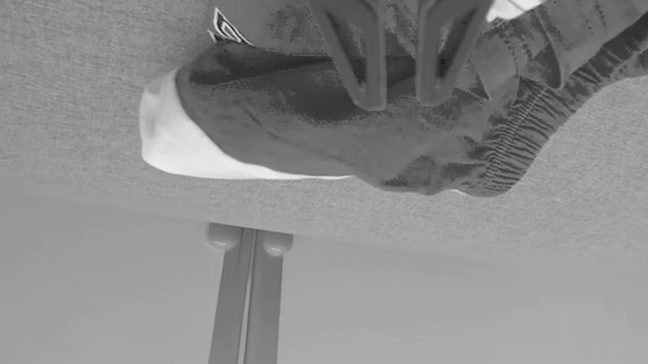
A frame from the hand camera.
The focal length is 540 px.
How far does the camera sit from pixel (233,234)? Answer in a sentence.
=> Looking through the camera, pixel (233,234) is about 0.710 m away.
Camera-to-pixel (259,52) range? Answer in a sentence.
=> In this image, the depth of pixel (259,52) is roughly 0.198 m.
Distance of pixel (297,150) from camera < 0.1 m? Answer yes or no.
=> No
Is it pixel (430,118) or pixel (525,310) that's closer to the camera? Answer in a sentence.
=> Comparing pixel (430,118) with pixel (525,310), the nearer to the camera is pixel (430,118).
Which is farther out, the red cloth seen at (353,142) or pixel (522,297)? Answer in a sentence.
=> In terms of distance to the camera, between the red cloth seen at (353,142) and pixel (522,297) the larger belongs to pixel (522,297).
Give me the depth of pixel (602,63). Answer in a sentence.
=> Pixel (602,63) has a depth from the camera of 0.183 m.
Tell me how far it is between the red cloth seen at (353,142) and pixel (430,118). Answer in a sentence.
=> Measured point to point, the red cloth seen at (353,142) and pixel (430,118) are 0.027 m apart.
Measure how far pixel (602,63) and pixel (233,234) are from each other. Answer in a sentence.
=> Pixel (233,234) lies at a distance from pixel (602,63) of about 0.577 m.
